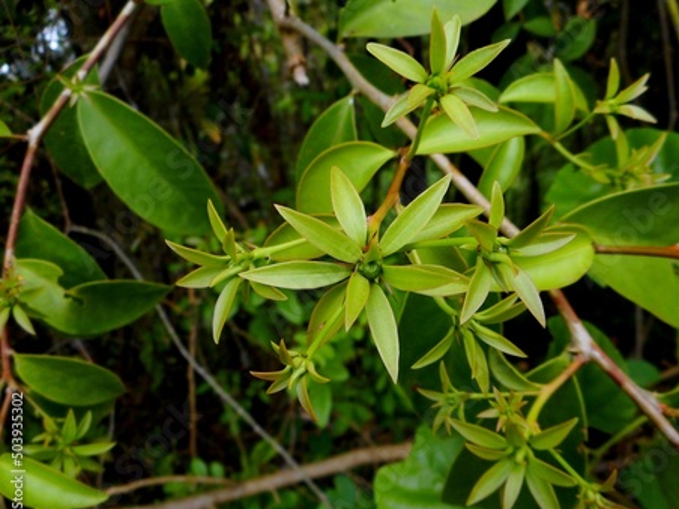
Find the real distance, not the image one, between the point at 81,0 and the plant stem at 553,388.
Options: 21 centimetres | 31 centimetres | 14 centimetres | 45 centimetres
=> 31 centimetres
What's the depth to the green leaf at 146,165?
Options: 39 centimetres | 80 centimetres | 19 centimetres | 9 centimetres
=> 39 centimetres
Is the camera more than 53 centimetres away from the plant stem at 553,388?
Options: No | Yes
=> No
